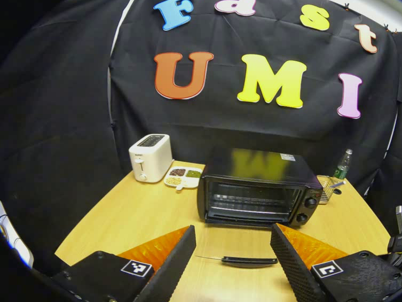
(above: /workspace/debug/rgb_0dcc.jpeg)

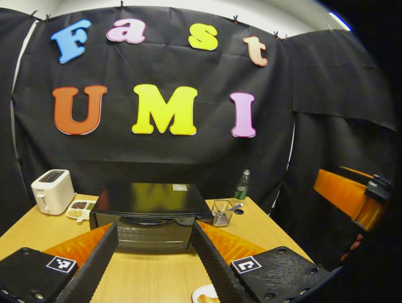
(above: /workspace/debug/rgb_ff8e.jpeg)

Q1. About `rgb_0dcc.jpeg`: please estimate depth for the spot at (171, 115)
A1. 83.8cm

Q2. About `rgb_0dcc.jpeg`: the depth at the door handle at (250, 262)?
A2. 30.0cm

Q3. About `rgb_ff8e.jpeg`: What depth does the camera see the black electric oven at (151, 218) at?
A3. 33.0cm

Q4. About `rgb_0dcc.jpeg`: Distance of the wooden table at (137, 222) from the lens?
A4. 45.0cm

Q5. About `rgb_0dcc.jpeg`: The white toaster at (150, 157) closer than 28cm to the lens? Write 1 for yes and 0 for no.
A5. 0

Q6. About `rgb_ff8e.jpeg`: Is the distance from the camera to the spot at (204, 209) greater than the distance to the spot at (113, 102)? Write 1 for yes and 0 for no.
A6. 0

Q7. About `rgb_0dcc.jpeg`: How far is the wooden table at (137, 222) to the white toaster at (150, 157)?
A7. 25.6cm

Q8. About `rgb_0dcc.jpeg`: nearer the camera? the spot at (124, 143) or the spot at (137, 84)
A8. the spot at (137, 84)

